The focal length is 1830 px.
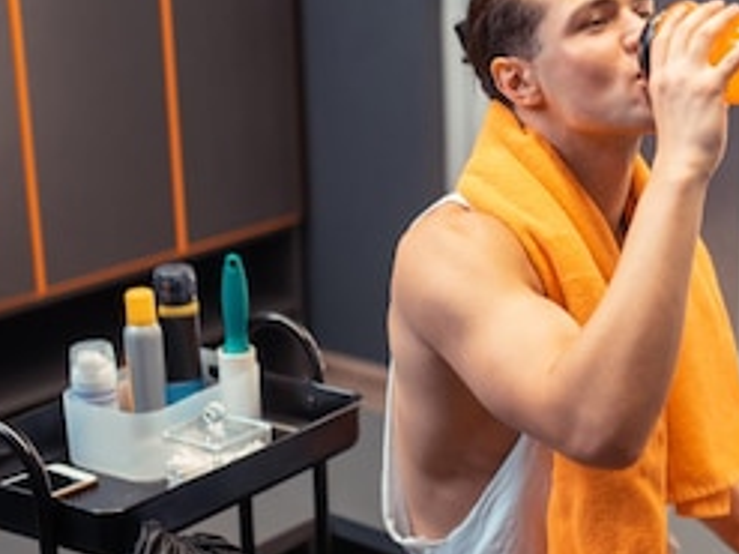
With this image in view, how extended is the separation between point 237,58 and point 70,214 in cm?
49

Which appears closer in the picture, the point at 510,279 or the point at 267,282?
the point at 510,279

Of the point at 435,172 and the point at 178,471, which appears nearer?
the point at 178,471

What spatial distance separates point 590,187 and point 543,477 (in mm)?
289

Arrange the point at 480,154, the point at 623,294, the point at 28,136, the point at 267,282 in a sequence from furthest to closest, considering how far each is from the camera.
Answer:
1. the point at 267,282
2. the point at 28,136
3. the point at 480,154
4. the point at 623,294

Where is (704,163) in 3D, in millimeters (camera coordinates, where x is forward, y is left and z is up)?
(1538, -283, 97)

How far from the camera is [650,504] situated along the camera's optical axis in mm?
1715

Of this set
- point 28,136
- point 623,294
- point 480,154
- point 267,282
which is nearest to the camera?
point 623,294

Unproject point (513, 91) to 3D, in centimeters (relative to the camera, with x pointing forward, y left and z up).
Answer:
(177, -14, 18)

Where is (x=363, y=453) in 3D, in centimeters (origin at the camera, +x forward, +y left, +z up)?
(268, 1, -26)

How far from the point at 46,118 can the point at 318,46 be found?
0.64 meters

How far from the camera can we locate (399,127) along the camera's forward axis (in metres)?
3.67

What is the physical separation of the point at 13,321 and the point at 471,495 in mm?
2177

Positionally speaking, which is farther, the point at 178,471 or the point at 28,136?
the point at 28,136

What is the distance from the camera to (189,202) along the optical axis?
3640 millimetres

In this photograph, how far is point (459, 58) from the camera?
3.54 metres

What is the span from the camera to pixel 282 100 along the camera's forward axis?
379 centimetres

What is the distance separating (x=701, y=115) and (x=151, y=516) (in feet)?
2.23

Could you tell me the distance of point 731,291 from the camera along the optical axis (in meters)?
3.14

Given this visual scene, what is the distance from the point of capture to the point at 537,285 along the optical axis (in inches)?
66.5

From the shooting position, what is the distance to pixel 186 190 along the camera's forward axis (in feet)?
11.9

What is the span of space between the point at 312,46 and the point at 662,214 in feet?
7.56

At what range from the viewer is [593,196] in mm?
1794
